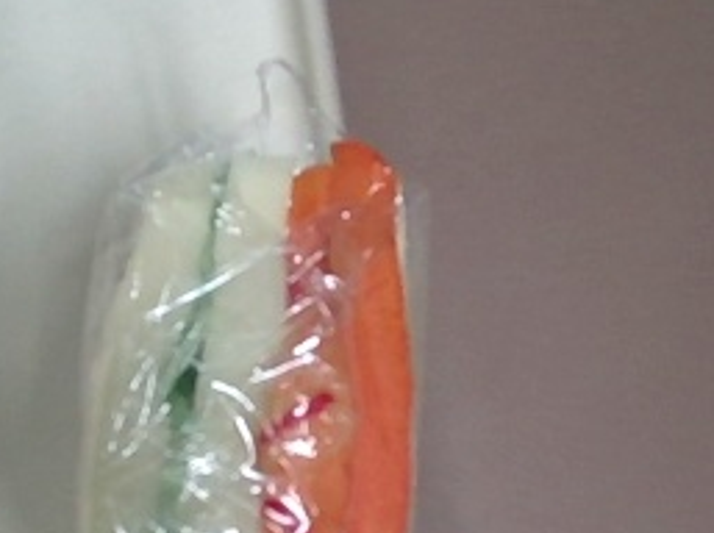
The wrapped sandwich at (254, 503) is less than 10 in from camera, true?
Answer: Yes.
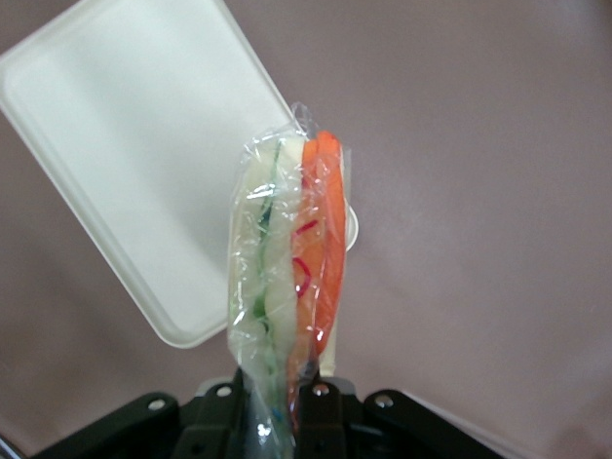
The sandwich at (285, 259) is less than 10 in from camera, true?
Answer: Yes.
